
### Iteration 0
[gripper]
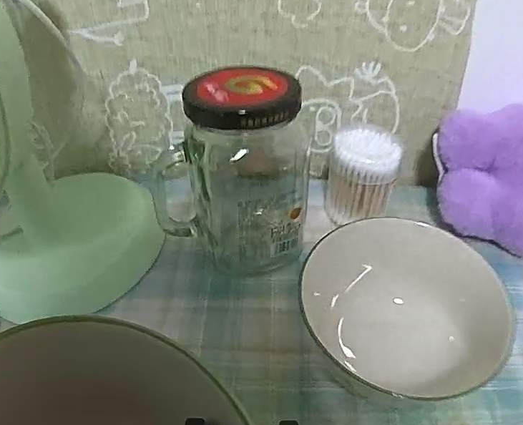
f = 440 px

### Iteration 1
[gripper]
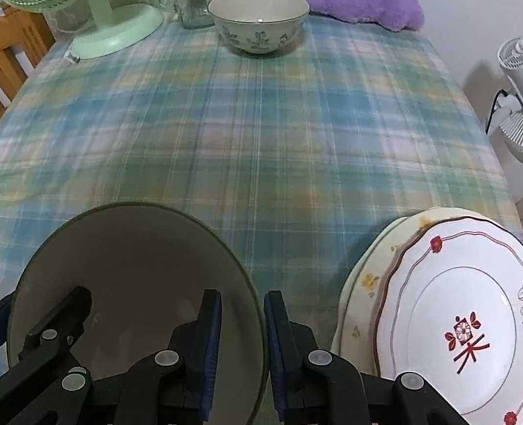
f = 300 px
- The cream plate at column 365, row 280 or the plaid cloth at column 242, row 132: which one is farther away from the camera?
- The plaid cloth.
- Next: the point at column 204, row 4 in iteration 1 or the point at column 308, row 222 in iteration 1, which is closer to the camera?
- The point at column 308, row 222 in iteration 1.
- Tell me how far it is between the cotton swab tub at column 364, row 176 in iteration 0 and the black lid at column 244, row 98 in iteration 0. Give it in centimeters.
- 12cm.
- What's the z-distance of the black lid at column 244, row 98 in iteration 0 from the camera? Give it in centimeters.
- 25cm.
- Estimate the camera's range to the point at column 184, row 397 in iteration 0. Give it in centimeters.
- 12cm.
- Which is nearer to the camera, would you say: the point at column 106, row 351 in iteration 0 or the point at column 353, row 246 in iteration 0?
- The point at column 106, row 351 in iteration 0.
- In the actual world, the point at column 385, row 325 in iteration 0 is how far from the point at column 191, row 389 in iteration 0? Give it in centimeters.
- 19cm.
